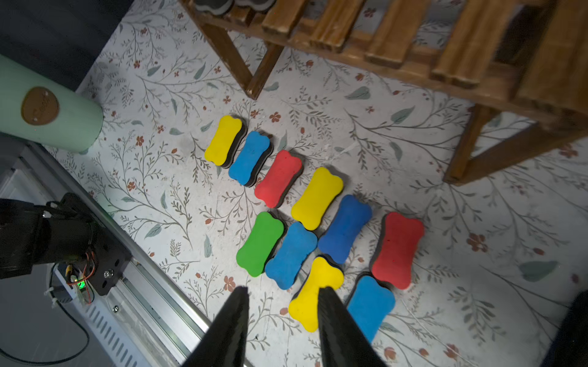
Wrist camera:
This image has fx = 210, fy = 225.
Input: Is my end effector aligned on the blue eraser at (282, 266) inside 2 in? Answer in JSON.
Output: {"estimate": false}
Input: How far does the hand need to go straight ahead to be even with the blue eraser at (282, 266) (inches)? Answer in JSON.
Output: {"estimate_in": 4.5}
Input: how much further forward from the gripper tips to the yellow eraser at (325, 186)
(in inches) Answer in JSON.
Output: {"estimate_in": 6.4}
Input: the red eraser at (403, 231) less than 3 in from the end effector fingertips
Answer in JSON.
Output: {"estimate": false}
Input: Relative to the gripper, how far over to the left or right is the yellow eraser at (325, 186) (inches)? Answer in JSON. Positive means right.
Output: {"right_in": 1.9}
